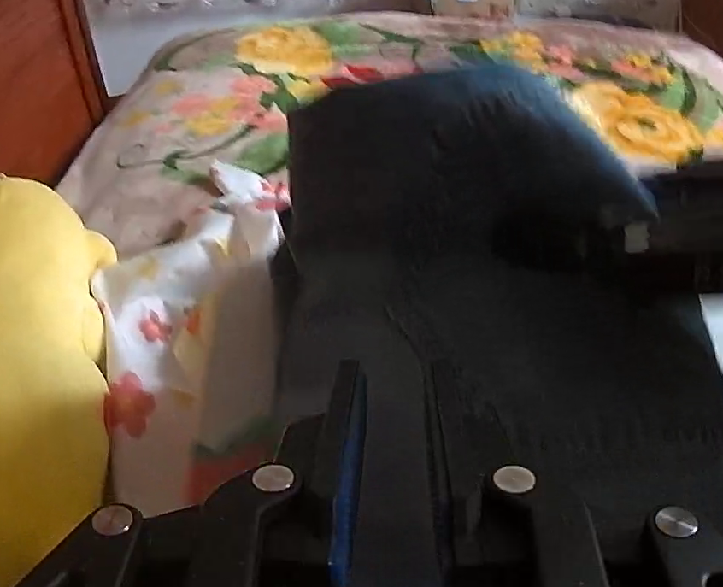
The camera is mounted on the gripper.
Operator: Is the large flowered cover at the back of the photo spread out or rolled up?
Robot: It is spread out.
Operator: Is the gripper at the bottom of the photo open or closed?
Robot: Partly open
Operator: So how far is the floral blanket near [512, 44] from point [233, 320]? (Unit: cm) No need to be exact. Tell me briefly.
Robot: Estimated: 107 centimeters.
Operator: Looking at this photo, what's the depth of the floral blanket near [512, 44]? (Unit: cm) No need to be exact. Tell me briefly.
Robot: Close to 105 centimeters.
Operator: Figure out whether point [9, 15] or point [296, 23] is nearer the camera. Tell me briefly.
Robot: Going with point [9, 15].
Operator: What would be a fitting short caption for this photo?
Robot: Robot gripper with dark fabric beside a bed
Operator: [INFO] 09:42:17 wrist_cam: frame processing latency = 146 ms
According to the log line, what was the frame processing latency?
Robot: The frame processing latency was 146 ms.
